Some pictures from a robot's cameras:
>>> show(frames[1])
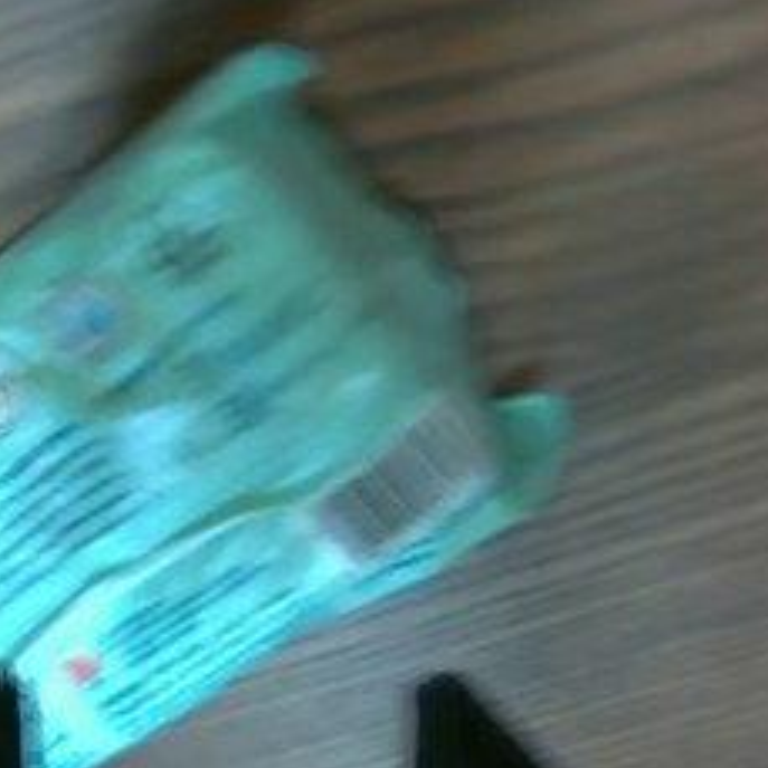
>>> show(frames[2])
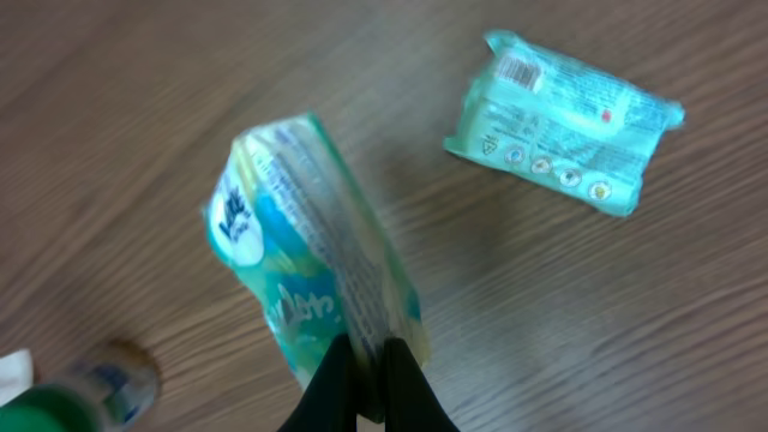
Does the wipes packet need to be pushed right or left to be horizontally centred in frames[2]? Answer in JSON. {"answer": "left"}
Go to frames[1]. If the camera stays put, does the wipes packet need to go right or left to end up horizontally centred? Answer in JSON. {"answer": "right"}
